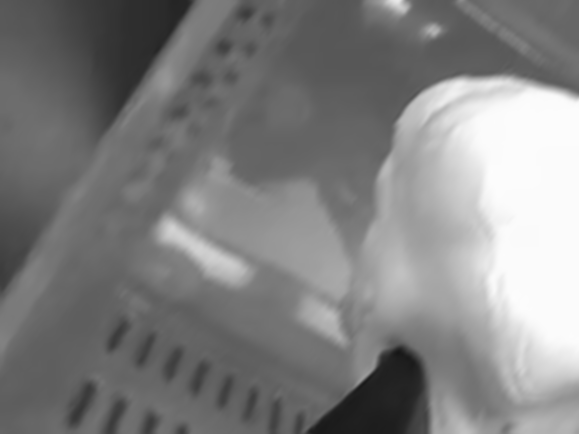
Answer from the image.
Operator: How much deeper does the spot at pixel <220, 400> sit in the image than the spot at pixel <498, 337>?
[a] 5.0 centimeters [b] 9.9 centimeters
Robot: b
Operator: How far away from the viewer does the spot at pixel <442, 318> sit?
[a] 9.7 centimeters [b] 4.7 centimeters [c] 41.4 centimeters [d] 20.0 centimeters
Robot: a
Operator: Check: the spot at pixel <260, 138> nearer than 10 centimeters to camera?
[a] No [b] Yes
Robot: a
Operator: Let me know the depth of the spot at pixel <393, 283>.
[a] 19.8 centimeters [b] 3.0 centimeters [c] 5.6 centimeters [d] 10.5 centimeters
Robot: d
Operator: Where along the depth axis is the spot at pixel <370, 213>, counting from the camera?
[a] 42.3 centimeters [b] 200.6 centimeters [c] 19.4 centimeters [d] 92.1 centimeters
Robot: c
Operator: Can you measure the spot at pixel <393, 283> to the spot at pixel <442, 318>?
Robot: 1.1 centimeters.
